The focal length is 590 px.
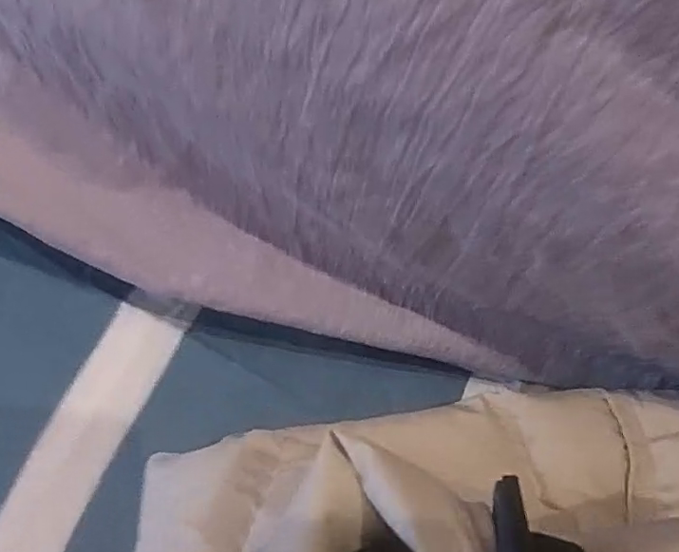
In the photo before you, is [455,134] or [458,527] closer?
[458,527]

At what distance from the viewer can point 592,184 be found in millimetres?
138

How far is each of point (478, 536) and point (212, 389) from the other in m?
0.141

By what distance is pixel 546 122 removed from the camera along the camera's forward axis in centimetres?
13.3

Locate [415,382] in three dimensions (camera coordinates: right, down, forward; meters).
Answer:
(0.030, 0.042, 0.227)

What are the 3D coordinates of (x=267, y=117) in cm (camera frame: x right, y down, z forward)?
(-2.1, -4.5, 16.1)

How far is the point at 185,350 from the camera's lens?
21.8 cm

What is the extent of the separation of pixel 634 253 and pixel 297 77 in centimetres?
10.2

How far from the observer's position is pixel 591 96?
0.126 metres

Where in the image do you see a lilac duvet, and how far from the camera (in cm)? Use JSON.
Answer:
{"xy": [509, 69], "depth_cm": 12.9}

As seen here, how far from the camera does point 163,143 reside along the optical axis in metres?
0.186

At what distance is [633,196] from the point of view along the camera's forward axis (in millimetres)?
136

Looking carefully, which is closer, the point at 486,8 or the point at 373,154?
the point at 486,8

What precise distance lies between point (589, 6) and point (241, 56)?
8.9 cm

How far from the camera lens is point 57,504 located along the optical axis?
0.184 metres

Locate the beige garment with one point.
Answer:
[653, 487]

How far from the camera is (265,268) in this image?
8.24 inches

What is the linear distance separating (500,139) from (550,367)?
10.7 centimetres

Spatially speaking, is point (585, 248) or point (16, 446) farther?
point (16, 446)
